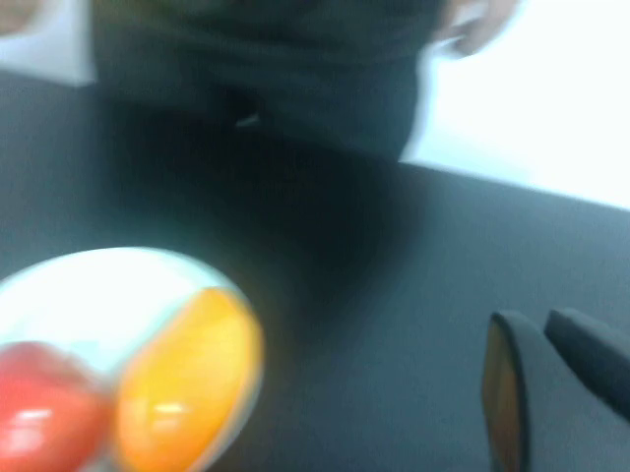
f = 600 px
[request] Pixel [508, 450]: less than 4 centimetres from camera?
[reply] Nope
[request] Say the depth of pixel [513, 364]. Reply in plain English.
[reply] It's about 10.1 centimetres away.
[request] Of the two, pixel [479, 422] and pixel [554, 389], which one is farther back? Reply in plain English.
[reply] Farther: pixel [479, 422]
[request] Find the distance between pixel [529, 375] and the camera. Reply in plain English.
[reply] The camera is 9.1 centimetres from pixel [529, 375].
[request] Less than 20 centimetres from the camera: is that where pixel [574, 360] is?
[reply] Yep
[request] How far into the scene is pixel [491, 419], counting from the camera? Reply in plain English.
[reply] I'd say 11.4 centimetres.
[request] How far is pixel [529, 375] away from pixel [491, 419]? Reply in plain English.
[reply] Close to 2.7 centimetres.
